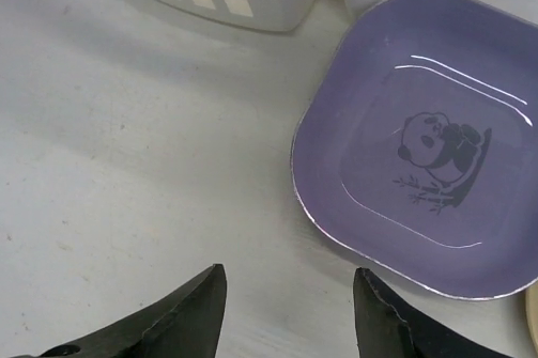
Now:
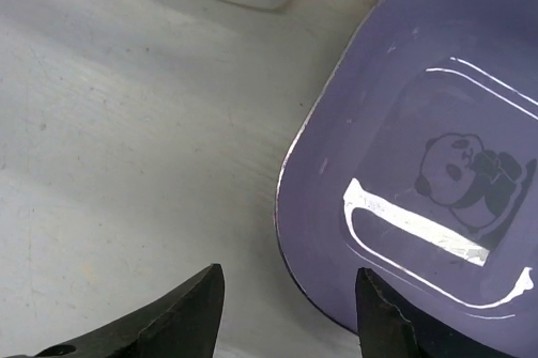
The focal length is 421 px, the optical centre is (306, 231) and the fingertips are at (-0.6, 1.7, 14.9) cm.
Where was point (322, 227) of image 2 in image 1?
[329, 191]
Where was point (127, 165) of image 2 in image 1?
[183, 150]
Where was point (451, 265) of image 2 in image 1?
[431, 212]
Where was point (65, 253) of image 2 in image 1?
[136, 217]
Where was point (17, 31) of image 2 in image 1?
[106, 62]
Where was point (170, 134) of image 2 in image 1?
[214, 126]
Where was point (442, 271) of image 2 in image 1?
[423, 218]
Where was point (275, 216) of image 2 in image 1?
[293, 183]
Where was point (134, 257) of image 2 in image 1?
[187, 218]
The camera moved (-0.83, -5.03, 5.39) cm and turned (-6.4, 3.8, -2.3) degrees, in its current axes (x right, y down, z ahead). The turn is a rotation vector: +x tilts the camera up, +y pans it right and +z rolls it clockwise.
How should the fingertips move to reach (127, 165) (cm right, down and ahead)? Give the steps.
In image 1: (183, 150)
Lens distortion: small
Corrected for the turn = (183, 150) rotated by (6.4, -3.8, 2.3) degrees = (152, 92)
Shift in y = 92 - 165 = -73 px
Pixels from centre = 92 - 231 = -139 px
Depth = (focal length * move down - pixels from centre * move ahead) / shift = (421 * (-5.03) - (-139) * 5.39) / (-73) = (-2117.63 - (-749.21)) / (-73) = -1368.42 / (-73) = 18.7 cm
Right of the camera = (x - centre x) * depth / focal length = (127 - 306) * 18.7 / 421 = -8.0 cm
Down from the camera = (y - centre y) * depth / focal length = (165 - 231) * 18.7 / 421 = -2.9 cm
From the fingertips = (right, down, depth) - fingertips = (-8.0, -2.9, 18.7) - (-0.6, 1.7, 14.9) = (-7.4, -4.6, 3.8) cm
Between the fingers? no
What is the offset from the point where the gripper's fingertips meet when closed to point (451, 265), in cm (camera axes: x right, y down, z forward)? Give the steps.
In image 1: (431, 212)
Lens distortion: small
Corrected for the turn = (431, 212) rotated by (6.4, -3.8, 2.3) degrees = (404, 170)
Shift in y = 170 - 265 = -95 px
Pixels from centre = 170 - 231 = -61 px
Depth = (focal length * move down - pixels from centre * move ahead) / shift = (421 * (-5.03) - (-61) * 5.39) / (-95) = (-2117.63 - (-328.79)) / (-95) = -1788.84 / (-95) = 18.8 cm
Right of the camera = (x - centre x) * depth / focal length = (451 - 306) * 18.8 / 421 = 6.5 cm
Down from the camera = (y - centre y) * depth / focal length = (265 - 231) * 18.8 / 421 = 1.5 cm
From the fingertips = (right, down, depth) - fingertips = (6.5, 1.5, 18.8) - (-0.6, 1.7, 14.9) = (7.1, -0.2, 3.9) cm
Between the fingers? no
